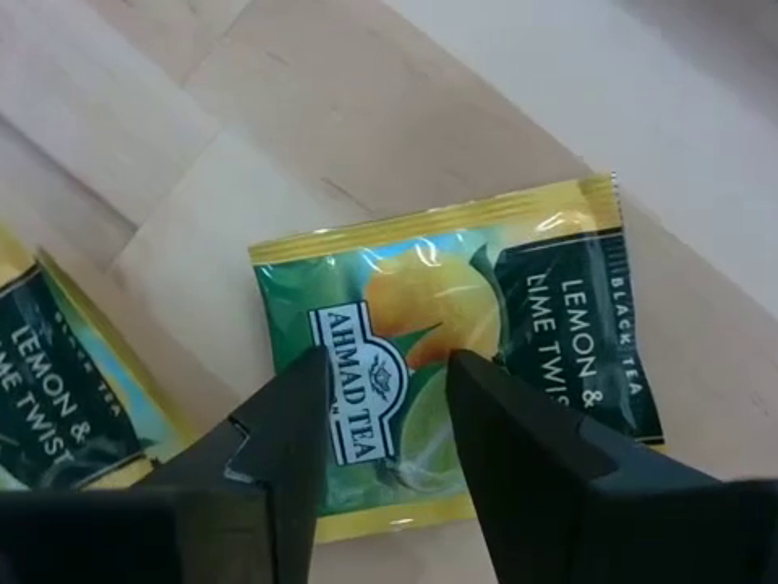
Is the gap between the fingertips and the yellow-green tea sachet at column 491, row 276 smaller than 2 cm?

No.

